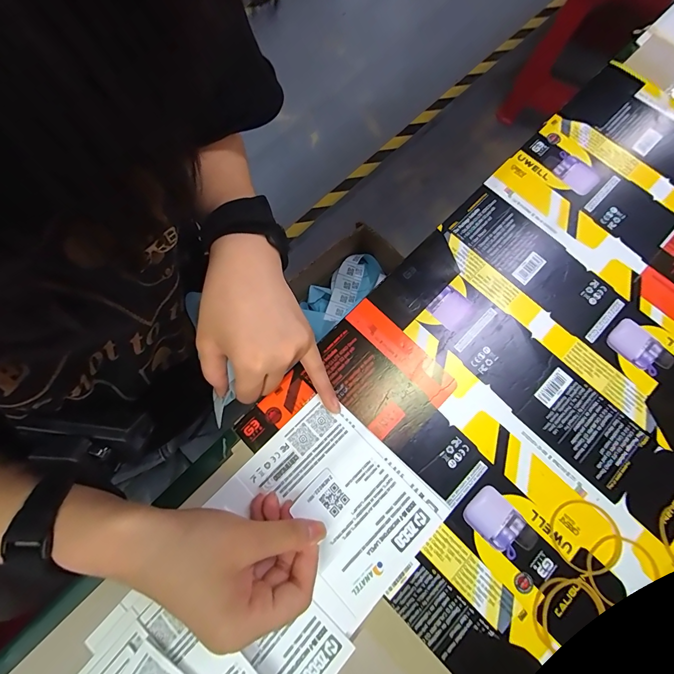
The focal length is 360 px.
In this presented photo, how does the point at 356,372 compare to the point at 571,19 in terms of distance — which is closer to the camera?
the point at 356,372

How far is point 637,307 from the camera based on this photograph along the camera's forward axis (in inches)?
11.43

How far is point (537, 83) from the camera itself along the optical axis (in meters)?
1.182

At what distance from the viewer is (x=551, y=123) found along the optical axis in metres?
0.340

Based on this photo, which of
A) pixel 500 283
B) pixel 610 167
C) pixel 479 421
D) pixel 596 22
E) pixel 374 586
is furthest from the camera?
pixel 596 22

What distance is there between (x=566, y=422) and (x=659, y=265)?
16.3 cm

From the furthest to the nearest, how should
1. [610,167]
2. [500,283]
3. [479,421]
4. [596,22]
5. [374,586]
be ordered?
1. [596,22]
2. [610,167]
3. [500,283]
4. [479,421]
5. [374,586]

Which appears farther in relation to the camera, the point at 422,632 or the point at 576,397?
the point at 576,397

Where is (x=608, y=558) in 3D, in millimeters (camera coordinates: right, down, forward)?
(183, 149, 242)

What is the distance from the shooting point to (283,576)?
21.4cm

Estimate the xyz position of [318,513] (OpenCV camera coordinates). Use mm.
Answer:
(-12, 115, 234)

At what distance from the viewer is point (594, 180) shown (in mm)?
322

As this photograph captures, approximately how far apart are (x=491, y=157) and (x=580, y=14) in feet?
1.330

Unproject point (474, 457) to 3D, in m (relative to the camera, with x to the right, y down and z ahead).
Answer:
(0.100, 0.088, 0.262)

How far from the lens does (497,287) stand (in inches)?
11.59

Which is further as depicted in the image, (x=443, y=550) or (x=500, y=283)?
(x=500, y=283)

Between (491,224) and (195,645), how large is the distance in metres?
0.371

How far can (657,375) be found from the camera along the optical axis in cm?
27.4

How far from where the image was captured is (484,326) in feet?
0.938

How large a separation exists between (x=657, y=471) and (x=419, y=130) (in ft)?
4.392

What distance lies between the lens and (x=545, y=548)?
245 millimetres

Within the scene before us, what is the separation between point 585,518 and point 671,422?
0.322 ft

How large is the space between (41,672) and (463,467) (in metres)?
0.550
